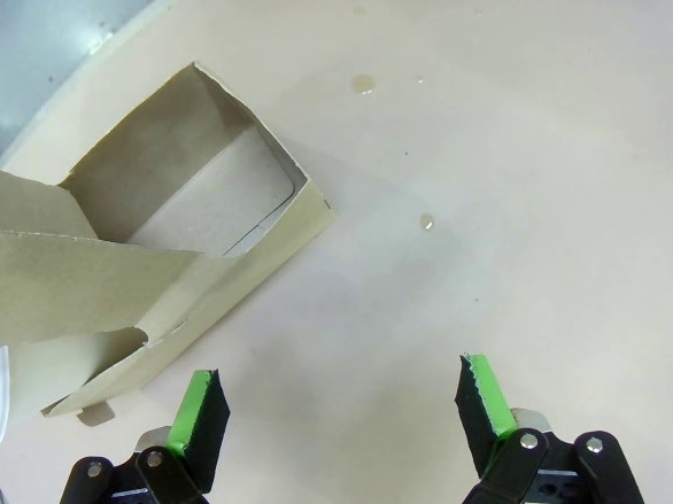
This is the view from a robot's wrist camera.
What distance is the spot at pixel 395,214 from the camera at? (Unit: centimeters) 24.1cm
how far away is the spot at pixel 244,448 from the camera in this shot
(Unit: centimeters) 23.9cm
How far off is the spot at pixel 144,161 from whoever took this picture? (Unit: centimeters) 20.6cm
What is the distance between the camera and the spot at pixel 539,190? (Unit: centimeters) 23.2cm
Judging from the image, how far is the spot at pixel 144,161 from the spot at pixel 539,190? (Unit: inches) 9.0in
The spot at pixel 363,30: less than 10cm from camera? no
